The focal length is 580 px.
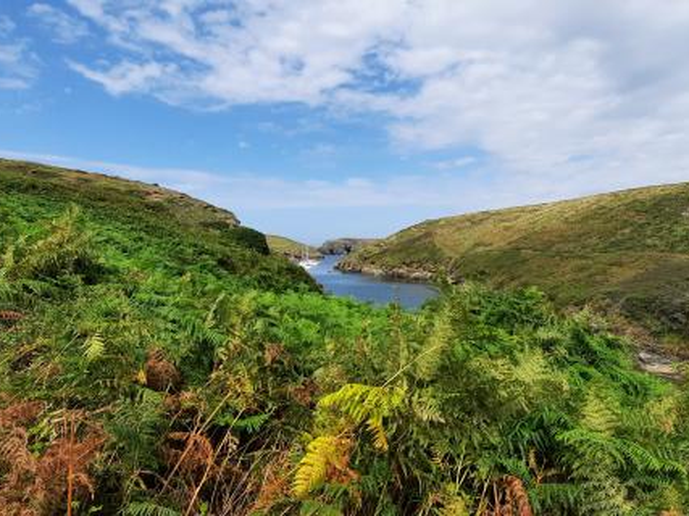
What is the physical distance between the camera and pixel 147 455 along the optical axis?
402cm

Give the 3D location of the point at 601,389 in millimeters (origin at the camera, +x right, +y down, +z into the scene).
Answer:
(2352, 1206, 5221)

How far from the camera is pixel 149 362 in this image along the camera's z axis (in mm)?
5032

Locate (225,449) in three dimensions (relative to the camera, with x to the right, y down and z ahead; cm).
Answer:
(-93, 149, 453)

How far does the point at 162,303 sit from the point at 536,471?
5.48 meters

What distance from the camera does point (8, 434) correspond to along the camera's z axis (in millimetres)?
4025

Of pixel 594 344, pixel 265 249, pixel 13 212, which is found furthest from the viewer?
pixel 265 249

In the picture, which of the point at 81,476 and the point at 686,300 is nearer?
the point at 81,476

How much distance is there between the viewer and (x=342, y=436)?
12.5 feet

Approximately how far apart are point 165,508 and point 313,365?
201 cm

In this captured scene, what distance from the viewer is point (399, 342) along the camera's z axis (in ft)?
14.8

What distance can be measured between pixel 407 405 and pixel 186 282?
6.44m

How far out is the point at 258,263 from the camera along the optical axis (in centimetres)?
2102

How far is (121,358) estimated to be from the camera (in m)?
4.86

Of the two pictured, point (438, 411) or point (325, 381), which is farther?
point (325, 381)

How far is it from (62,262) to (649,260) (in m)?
62.0

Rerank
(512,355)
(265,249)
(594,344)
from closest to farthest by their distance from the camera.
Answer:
(512,355)
(594,344)
(265,249)

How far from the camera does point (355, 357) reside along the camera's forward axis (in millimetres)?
4675

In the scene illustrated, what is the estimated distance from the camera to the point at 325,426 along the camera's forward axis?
4.06 meters

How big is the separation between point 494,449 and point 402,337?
1.02 m

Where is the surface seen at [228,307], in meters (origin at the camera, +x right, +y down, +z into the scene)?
(-1.21, 0.51, 6.04)

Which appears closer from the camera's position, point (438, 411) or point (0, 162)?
point (438, 411)

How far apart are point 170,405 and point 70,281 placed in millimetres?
4385
